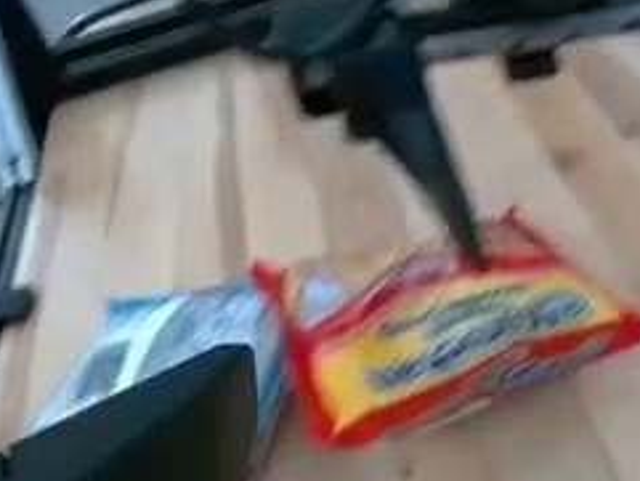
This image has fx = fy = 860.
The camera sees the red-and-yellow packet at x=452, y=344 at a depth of 332 millimeters.
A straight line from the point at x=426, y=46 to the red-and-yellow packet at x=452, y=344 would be 114 millimeters long.
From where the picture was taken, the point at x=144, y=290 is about 506 millimeters away.
